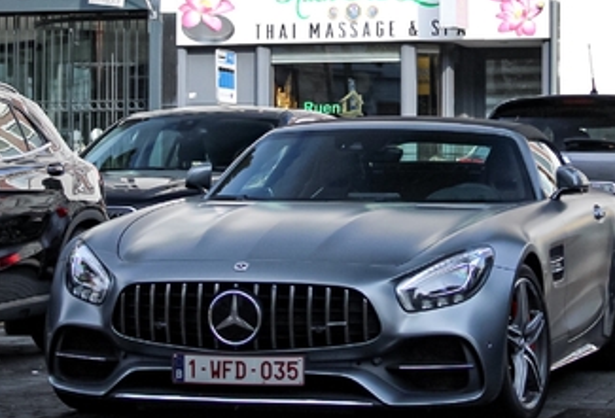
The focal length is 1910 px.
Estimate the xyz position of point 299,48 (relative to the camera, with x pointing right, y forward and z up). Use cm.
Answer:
(-10, 2394, 202)

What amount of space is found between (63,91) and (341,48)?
3.89 metres

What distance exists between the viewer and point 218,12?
24026 mm

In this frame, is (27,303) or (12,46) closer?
(27,303)

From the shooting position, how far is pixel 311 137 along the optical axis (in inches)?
389

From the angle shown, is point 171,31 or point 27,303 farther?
point 171,31

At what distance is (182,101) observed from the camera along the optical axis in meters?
24.3

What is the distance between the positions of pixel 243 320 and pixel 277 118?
7182 mm

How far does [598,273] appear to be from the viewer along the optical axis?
10.1m

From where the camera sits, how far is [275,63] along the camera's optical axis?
949 inches

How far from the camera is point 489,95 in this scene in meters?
24.0

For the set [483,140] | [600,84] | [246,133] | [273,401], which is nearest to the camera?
[273,401]

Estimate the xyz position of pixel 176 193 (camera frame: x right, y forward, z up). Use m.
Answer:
(-0.95, 13.85, 0.11)

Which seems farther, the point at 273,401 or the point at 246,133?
the point at 246,133

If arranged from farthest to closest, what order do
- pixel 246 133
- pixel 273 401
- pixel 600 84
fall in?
pixel 600 84 → pixel 246 133 → pixel 273 401

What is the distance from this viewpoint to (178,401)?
26.7ft

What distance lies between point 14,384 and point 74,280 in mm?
2063

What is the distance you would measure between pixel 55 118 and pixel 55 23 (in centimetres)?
124

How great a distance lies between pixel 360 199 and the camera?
9.35 metres

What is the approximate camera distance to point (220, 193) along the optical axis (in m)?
9.64

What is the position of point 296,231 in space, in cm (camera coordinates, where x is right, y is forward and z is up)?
(-5, 841, -10)

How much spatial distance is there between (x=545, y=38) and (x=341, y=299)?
15409mm

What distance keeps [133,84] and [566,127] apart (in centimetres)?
1224
